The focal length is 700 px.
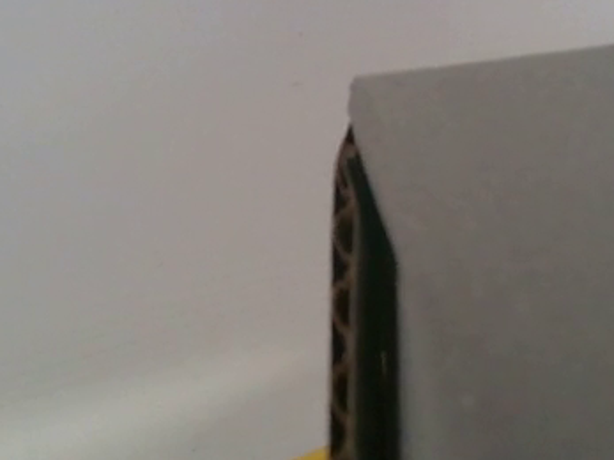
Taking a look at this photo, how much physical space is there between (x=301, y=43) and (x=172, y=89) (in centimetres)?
5.7

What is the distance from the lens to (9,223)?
0.813 feet

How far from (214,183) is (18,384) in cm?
9.3

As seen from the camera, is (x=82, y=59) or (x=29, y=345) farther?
(x=82, y=59)

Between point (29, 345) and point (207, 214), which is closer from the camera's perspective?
point (29, 345)

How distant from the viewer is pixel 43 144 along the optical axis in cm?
26.0

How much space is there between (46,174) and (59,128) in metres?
0.019

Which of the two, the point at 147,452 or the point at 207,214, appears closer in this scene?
the point at 147,452

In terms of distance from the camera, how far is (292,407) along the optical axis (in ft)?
0.777

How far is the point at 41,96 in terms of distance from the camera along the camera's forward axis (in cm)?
26.6

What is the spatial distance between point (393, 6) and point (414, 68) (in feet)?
0.100

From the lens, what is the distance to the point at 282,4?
29.6 cm

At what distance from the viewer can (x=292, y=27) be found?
0.960 ft

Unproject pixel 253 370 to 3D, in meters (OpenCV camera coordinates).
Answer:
(-0.017, 0.048, 0.240)

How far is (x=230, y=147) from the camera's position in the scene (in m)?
0.269

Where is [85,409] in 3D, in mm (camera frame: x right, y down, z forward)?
(-69, 57, 229)

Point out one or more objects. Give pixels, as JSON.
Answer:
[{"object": "paper box", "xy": [360, 393]}]

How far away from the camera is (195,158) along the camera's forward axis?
0.265 meters
